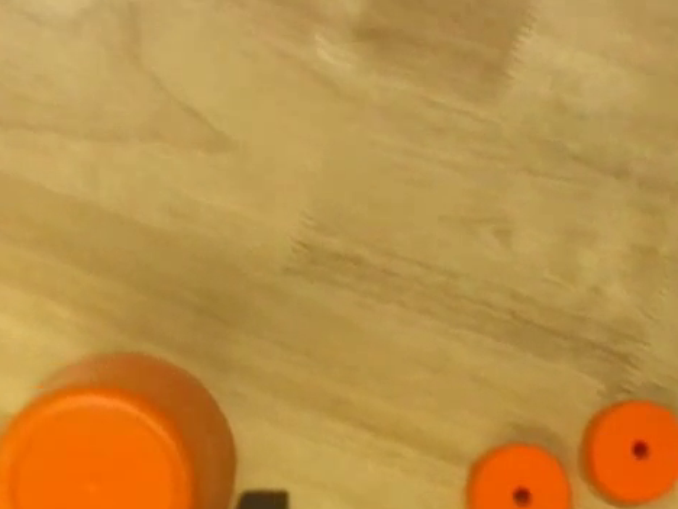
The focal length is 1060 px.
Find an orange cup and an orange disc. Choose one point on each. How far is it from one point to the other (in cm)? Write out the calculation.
Orange cup: pixel (113, 460), depth ≈ 28.9 cm
Orange disc: pixel (519, 496), depth ≈ 38.5 cm
Gap in the image plane ≈ 12.5 cm
Depth gap = 38.5 - 28.9 = 9.6 cm
Distance = sqrt(gap in the image plane^2 + depth gap^2) = sqrt(12.5^2 + 9.6^2) = 15.8 cm
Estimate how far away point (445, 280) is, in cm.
38.4
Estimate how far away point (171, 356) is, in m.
0.373
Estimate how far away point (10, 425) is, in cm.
28.9
